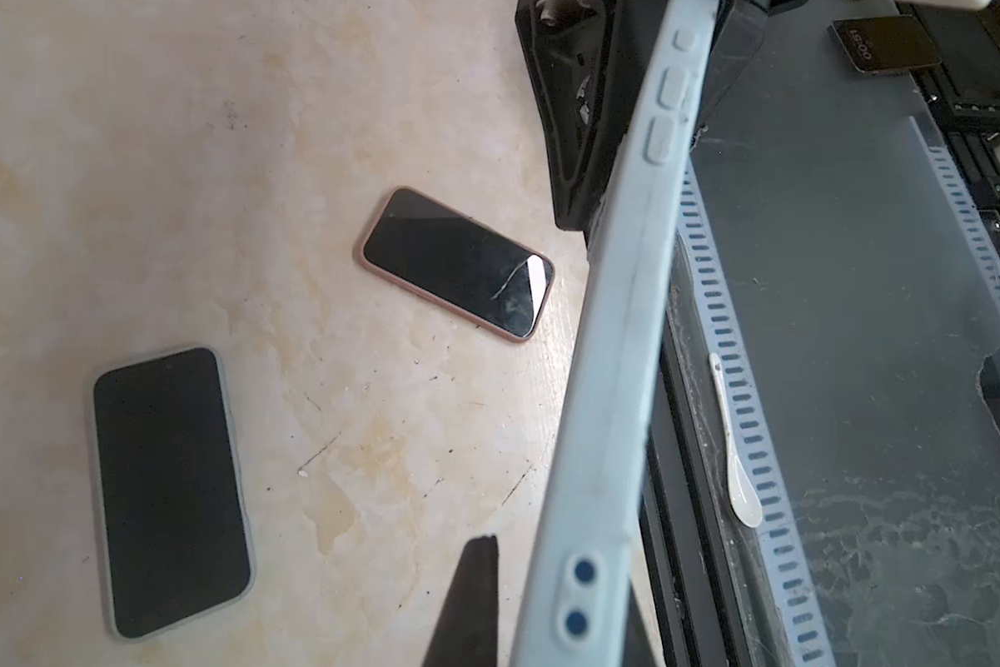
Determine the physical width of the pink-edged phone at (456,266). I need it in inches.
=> 2.9in
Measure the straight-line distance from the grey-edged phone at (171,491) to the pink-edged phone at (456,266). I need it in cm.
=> 23.4cm
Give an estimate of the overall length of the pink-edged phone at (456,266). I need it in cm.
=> 15.1cm
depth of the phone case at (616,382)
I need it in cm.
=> 7.0cm
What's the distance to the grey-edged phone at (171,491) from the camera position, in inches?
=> 13.6in
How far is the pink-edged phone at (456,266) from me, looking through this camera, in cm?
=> 45.1cm
